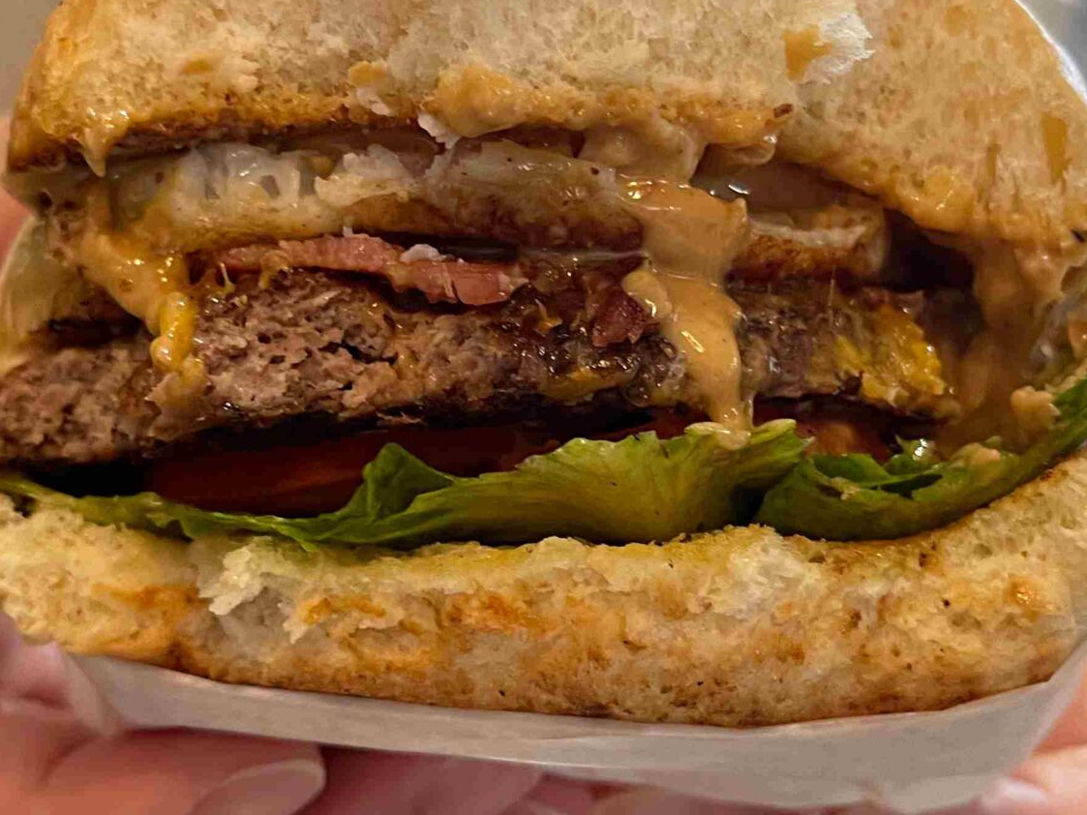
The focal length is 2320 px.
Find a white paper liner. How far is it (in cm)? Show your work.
Pixel: (628, 749)
Edge pixels: (71, 698), (1022, 757)
Size in pixels = √((1022 - 71)² + (757 - 698)²) = 953 px
Physical size ≈ 8.9 cm
Distance = focal length × physical size / size in pixels = 2320 × 8.9 / 953 = 21.7 cm
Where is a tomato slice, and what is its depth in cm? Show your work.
Pixel: (347, 462)
Edge pixels: (150, 487), (684, 422)
Size in pixels = √((684 - 150)² + (487 - 422)²) = 538 px
Physical size ≈ 5.2 cm
Distance = focal length × physical size / size in pixels = 2320 × 5.2 / 538 = 22.4 cm
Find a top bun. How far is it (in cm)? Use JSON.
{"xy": [573, 1], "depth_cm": 21.3}
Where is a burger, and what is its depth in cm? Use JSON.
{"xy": [546, 288], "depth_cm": 22.6}
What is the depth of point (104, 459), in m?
0.23
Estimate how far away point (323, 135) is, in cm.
22.8
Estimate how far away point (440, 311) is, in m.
0.22
